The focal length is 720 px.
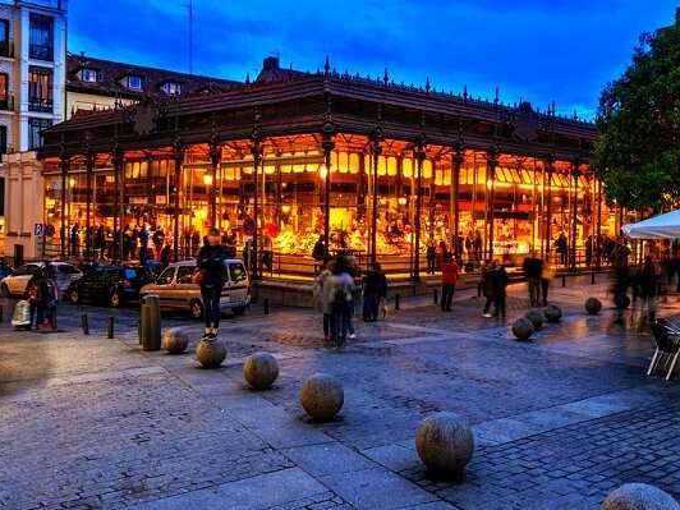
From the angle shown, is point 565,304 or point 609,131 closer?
point 609,131

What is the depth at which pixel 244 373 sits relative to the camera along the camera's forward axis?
34.3 feet

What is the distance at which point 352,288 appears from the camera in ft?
50.0

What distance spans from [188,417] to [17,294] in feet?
78.0

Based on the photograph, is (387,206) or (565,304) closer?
(565,304)

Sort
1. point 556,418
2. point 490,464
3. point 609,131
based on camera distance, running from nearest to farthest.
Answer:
point 490,464, point 556,418, point 609,131

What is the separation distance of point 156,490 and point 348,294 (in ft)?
29.1

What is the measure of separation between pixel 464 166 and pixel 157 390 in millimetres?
23363

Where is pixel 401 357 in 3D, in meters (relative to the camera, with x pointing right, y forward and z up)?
(1.16, 13.38, -1.91)

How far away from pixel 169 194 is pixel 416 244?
542 inches

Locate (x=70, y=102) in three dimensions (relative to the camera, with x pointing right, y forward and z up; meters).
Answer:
(-18.98, 51.33, 10.74)

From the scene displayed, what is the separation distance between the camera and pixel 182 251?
103 ft

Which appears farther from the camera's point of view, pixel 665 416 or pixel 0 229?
pixel 0 229

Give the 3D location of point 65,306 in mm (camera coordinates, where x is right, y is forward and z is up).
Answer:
(-10111, 26841, -1886)

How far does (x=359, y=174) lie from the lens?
27.9 m

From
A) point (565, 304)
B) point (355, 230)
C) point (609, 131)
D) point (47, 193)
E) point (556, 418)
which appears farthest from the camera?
point (47, 193)

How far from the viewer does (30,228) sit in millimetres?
41539

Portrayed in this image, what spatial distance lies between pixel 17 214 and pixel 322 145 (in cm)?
2608

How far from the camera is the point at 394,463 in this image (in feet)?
23.5

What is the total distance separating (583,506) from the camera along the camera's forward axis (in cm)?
604

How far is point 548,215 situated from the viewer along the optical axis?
3419cm

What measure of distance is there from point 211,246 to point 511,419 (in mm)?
7977

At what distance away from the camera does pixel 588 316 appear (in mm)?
19681
